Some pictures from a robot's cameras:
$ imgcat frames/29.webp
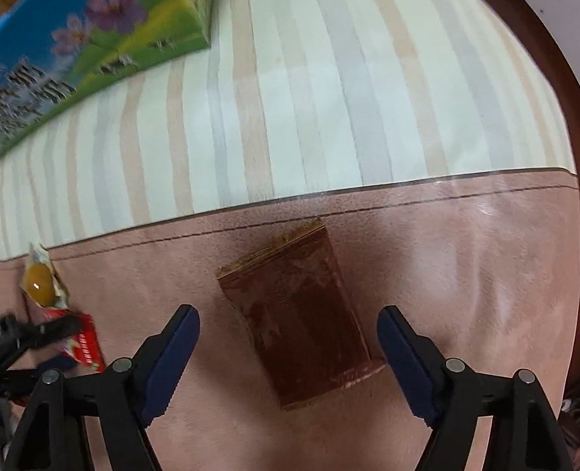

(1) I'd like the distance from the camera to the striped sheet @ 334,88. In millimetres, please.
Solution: 127 mm
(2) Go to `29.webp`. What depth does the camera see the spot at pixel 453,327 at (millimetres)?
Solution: 123 mm
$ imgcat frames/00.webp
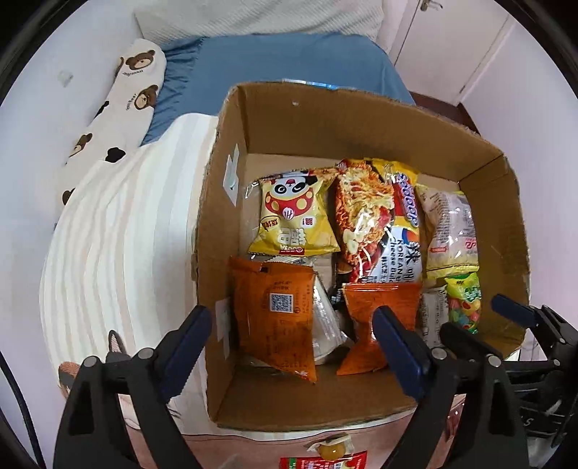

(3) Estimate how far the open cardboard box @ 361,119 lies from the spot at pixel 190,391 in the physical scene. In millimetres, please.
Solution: 335 mm
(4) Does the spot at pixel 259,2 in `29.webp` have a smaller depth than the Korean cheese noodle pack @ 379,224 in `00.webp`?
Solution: Yes
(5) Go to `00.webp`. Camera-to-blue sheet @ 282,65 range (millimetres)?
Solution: 760 mm
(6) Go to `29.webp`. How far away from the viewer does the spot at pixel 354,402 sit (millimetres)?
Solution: 139 mm
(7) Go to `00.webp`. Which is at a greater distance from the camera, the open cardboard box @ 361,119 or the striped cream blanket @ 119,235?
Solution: The striped cream blanket
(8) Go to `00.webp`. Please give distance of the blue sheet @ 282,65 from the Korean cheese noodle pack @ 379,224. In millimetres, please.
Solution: 983 mm
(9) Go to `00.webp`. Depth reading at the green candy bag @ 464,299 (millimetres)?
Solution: 201 mm
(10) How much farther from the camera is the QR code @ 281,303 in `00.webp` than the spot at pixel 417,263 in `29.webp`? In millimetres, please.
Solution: 25 mm
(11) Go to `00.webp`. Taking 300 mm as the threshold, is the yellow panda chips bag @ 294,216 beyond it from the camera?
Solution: No
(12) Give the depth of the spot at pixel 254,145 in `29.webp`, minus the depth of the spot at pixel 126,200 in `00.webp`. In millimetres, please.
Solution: -79 mm
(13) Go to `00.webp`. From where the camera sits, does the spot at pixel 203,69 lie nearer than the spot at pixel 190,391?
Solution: No
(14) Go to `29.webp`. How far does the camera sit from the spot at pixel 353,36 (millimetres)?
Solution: 124 mm
